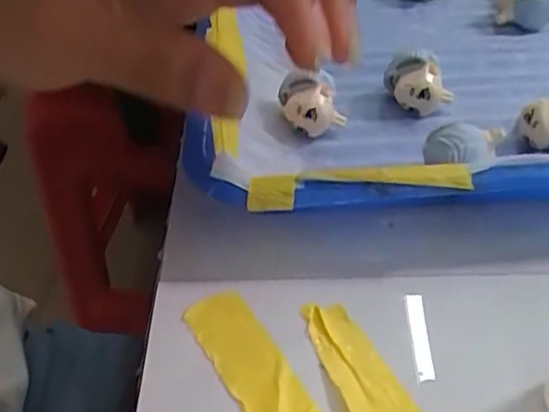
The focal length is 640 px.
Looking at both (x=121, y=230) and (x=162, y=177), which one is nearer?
(x=162, y=177)

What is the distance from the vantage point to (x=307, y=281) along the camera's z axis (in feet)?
0.729

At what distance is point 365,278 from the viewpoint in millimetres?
222

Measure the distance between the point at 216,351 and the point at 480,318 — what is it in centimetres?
9.7

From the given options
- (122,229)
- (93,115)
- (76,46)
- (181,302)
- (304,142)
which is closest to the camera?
(76,46)

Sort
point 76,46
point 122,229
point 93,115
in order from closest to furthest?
1. point 76,46
2. point 93,115
3. point 122,229

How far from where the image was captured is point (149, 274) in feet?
2.704

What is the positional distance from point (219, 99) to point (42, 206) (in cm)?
70.7

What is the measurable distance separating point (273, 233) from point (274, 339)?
3.6cm

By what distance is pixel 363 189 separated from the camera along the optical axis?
0.214m

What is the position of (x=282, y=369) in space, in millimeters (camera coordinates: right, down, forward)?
(3, 50, 197)

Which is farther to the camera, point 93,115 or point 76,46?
point 93,115

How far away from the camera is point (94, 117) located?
72.9cm

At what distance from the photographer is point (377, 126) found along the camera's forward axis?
0.273m

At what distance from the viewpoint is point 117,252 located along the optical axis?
0.829 meters

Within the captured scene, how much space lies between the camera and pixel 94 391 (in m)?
0.376

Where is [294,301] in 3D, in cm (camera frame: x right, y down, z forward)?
(0.7, 3.2, 21.5)

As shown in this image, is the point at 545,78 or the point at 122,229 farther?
the point at 122,229

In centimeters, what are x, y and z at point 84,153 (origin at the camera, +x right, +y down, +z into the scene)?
(-22.2, -6.2, 76.4)

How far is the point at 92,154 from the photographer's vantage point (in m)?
0.761

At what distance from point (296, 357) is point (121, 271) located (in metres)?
0.671

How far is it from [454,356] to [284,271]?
0.076 meters

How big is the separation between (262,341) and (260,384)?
1.5 cm
